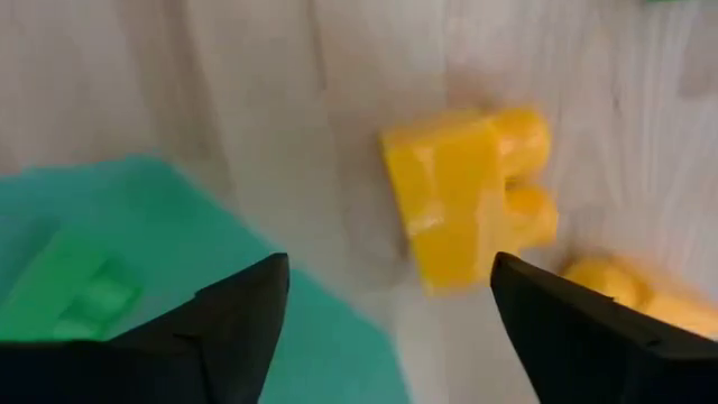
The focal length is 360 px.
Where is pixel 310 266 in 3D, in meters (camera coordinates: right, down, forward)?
(-0.025, 0.033, 0.188)

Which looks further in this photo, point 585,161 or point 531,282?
point 585,161

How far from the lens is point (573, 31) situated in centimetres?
14.5

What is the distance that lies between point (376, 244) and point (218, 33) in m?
0.12

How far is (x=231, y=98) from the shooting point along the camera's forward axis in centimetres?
15.4

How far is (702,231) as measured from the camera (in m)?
0.18

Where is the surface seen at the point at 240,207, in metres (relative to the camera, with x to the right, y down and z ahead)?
(-0.057, 0.002, 0.174)

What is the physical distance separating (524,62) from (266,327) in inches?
5.57

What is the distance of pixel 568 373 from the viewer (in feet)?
0.24

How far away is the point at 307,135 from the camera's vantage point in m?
0.16

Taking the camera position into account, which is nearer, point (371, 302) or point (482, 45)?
point (482, 45)

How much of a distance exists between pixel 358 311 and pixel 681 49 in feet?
0.62

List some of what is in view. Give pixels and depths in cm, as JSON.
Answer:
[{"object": "yellow block", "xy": [466, 195], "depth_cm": 14.3}]

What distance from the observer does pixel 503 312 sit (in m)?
0.10

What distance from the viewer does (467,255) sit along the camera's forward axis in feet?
0.52

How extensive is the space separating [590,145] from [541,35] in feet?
0.18

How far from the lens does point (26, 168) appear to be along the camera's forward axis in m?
0.17

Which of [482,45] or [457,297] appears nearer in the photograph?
[482,45]
